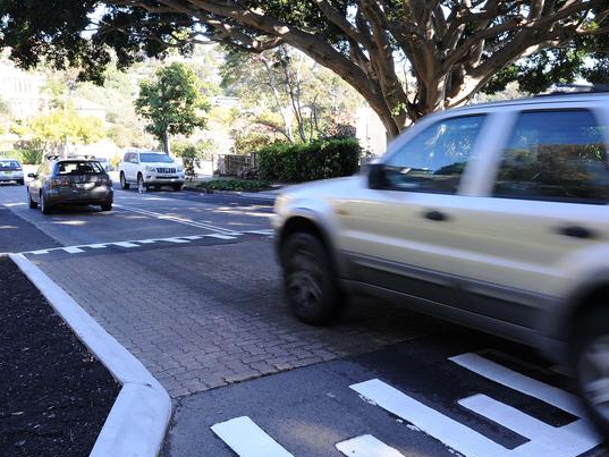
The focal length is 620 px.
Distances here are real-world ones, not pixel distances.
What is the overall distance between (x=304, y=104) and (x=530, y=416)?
140ft

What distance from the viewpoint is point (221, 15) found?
56.1 feet

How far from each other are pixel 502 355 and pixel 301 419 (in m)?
1.83

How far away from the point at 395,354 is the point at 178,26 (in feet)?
57.7

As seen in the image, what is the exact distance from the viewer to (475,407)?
151 inches

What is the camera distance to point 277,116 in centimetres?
4589

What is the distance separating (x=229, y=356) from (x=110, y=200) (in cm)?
1350

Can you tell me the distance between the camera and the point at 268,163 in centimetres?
2921

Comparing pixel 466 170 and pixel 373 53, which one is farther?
pixel 373 53

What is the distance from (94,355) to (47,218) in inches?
496

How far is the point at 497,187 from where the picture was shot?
3848mm

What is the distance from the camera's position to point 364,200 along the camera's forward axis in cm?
479

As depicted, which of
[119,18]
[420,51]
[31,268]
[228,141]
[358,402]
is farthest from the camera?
[228,141]

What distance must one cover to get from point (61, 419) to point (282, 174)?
2481cm

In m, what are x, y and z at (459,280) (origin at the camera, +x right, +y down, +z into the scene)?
(1.01, 0.34, 3.99)

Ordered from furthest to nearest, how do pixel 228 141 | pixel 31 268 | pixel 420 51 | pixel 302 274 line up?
1. pixel 228 141
2. pixel 420 51
3. pixel 31 268
4. pixel 302 274

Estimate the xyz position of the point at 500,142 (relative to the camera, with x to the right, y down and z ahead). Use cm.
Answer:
(126, -56, 393)

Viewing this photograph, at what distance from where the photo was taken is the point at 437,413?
12.3 feet

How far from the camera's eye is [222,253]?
9863mm

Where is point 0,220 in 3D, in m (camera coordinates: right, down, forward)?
(-7.62, -0.20, 15.80)

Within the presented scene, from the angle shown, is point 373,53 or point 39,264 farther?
point 373,53

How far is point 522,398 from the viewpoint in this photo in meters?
3.93
